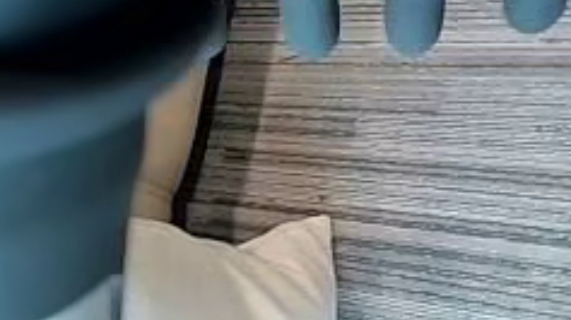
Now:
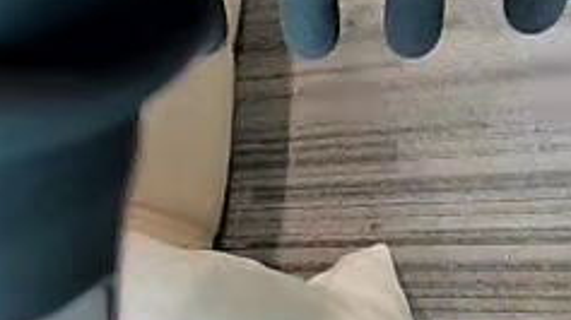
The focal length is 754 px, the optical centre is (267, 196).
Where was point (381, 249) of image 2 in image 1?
[324, 220]
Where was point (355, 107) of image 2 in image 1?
[323, 81]
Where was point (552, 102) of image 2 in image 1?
[500, 98]
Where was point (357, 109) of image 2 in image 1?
[325, 84]
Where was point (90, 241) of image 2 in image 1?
on the gripper
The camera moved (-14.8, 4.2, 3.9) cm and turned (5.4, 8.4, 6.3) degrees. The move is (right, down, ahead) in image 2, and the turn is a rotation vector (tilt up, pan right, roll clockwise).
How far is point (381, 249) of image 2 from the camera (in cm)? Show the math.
Same point in image 1: (324, 220)
Lens distortion: small
Corrected for the turn = (324, 220) rotated by (-5.4, -8.4, -6.3) degrees = (220, 291)
Disparity in x = 220 - 381 = -161 px
Pixels from centre = 220 - 267 = -47 px
Depth = (focal length · move right - pixels from centre · move ahead) / disparity = (754 · (-14.8) - (-47) · 3.9) / (-161) = (-11159.2 - (-183.3)) / (-161) = -10975.9 / (-161) = 68.2 cm
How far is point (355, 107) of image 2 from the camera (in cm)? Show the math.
Same point in image 1: (323, 81)
Lens distortion: small
Corrected for the turn = (323, 81) rotated by (-5.4, -8.4, -6.3) degrees = (203, 153)
Disparity in x = 203 - 355 = -152 px
Pixels from centre = 203 - 267 = -64 px
Depth = (focal length · move right - pixels from centre · move ahead) / disparity = (754 · (-14.8) - (-64) · 3.9) / (-152) = (-11159.2 - (-249.6)) / (-152) = -10909.6 / (-152) = 71.8 cm
